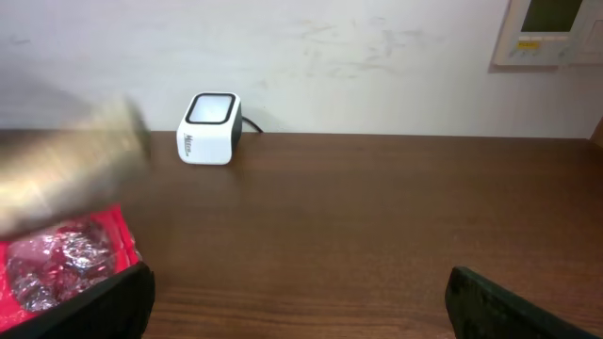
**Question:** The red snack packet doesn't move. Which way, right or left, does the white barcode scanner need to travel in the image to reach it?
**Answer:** left

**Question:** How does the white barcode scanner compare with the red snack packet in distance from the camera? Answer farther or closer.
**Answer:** farther

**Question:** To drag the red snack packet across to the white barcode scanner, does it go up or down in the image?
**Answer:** up

